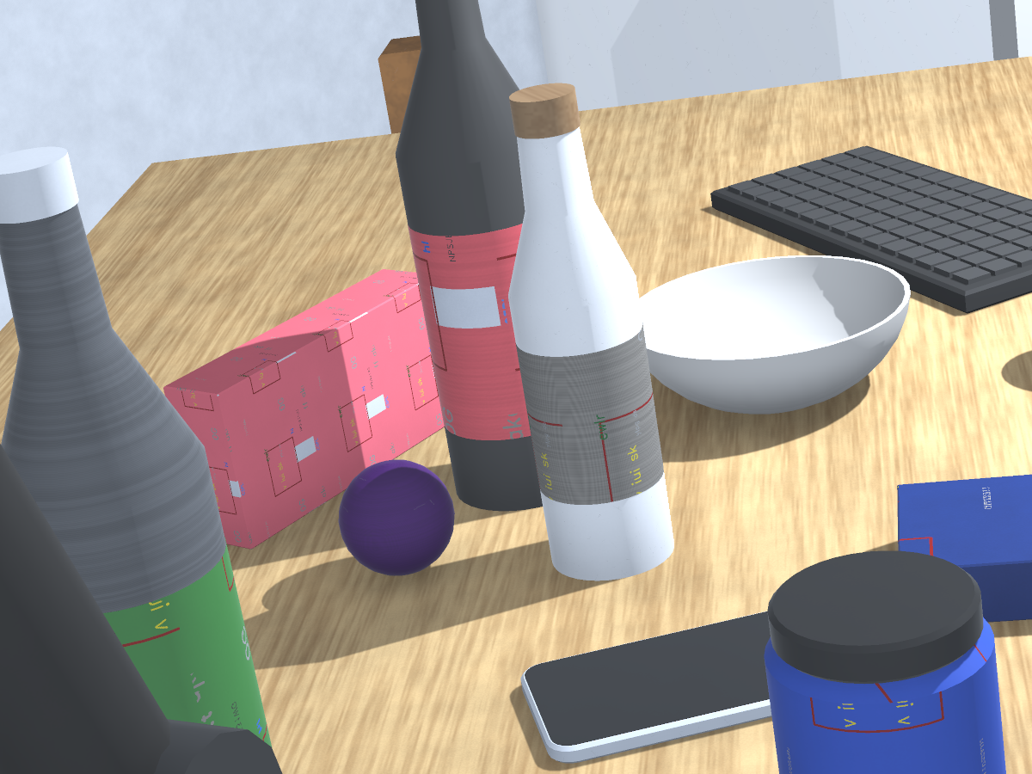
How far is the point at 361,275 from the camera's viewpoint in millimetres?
1565

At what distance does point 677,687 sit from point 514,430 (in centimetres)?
23.1

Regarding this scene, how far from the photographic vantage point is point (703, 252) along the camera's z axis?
1.50m

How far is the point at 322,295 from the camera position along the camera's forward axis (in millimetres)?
1539

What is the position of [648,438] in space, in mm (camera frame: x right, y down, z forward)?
(62, 24, 1061)

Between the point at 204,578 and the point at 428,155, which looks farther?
the point at 428,155

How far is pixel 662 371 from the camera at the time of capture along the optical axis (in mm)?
1210

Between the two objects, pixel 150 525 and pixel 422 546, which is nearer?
pixel 150 525

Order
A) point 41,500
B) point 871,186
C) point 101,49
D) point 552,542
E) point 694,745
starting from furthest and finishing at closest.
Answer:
point 101,49 > point 871,186 > point 552,542 > point 694,745 > point 41,500

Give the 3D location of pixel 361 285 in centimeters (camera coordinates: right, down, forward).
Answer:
(-8.6, -5.7, 126.4)

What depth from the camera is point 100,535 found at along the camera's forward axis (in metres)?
0.76

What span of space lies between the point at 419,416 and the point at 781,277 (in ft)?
0.75

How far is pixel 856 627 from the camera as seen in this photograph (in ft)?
2.58

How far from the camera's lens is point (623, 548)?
1.07 meters

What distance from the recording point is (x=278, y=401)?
46.15 inches

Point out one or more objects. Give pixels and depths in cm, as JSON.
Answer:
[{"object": "bowl", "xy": [773, 324], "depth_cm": 130.7}, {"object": "jar", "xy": [883, 669], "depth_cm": 77.3}]

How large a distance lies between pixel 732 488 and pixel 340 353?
22.3cm

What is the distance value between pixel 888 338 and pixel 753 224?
345mm
